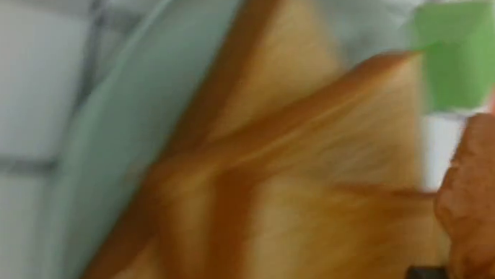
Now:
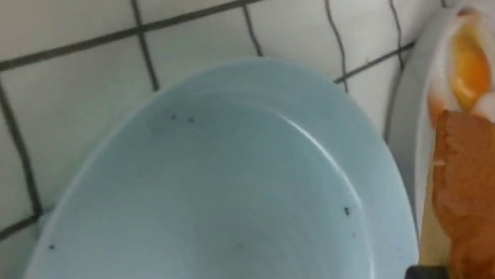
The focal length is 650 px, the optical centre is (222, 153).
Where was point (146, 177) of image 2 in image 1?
out of view
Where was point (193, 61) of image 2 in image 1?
hidden
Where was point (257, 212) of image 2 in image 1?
out of view
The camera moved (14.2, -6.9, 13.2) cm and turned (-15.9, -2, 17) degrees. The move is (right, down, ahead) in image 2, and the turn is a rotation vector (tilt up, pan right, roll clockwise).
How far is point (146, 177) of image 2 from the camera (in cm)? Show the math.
Match in image 1: out of view, so can't triangulate
Depth ≈ 18.9 cm
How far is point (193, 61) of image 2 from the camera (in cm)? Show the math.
Match in image 1: hidden, so can't triangulate
Depth ≈ 20.7 cm
